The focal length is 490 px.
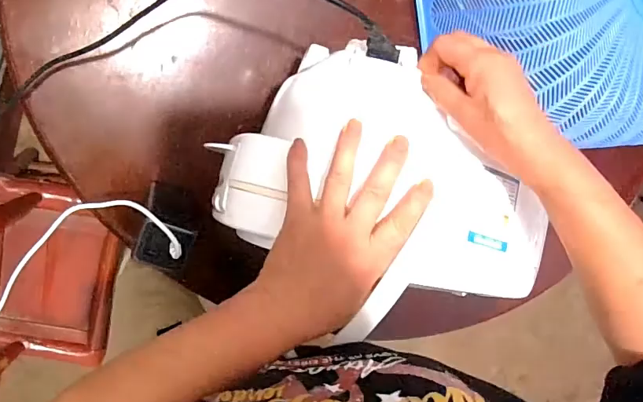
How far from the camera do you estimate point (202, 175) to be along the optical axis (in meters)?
0.58

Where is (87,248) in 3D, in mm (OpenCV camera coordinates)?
(-446, 76, 845)

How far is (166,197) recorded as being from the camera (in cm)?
57.0

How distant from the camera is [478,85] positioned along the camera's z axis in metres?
0.32

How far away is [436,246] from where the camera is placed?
370mm

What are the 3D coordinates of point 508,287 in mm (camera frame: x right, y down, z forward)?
(173, 73, 416)

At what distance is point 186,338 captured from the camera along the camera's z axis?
31.0 cm

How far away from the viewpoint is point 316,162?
36.5cm

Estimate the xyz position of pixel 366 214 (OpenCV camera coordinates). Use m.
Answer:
(0.032, 0.009, 0.345)

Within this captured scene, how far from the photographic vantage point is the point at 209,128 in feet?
1.85

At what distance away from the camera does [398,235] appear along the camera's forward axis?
348 mm

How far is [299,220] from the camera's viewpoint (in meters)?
0.35
